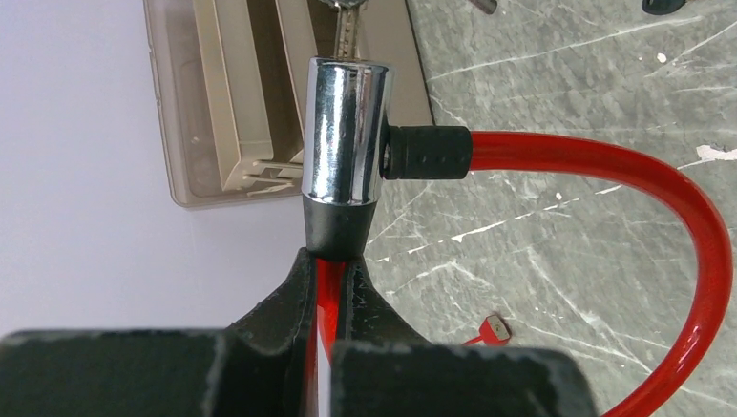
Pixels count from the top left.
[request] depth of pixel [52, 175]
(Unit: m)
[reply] around 0.612 metres
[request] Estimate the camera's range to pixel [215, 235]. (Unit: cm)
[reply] around 69.7 centimetres
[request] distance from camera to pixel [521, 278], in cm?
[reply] around 46.6 centimetres
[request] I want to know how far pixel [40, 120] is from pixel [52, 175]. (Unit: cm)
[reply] around 9.0 centimetres
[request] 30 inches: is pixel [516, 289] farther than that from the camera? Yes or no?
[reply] no
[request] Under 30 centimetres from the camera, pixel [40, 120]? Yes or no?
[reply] no
